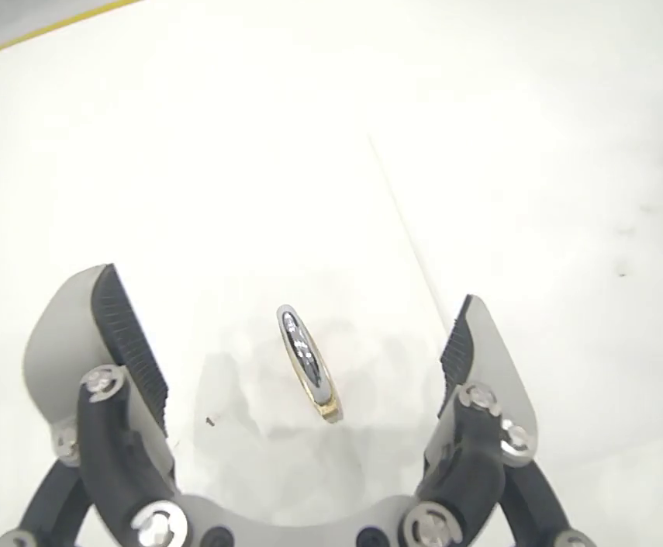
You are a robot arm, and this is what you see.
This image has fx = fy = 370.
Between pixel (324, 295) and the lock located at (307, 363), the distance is 0.04 metres.
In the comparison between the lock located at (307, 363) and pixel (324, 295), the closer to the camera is the lock located at (307, 363).
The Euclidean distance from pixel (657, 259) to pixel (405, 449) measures 0.16 metres.
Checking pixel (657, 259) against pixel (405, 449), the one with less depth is pixel (405, 449).
